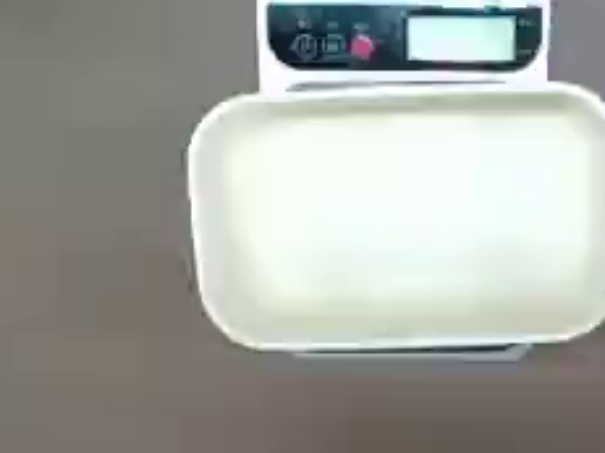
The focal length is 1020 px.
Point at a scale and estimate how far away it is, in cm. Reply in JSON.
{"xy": [336, 24], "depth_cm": 51.4}
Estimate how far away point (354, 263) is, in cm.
52.7
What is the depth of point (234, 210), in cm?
50.9
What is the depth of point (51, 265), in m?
0.567
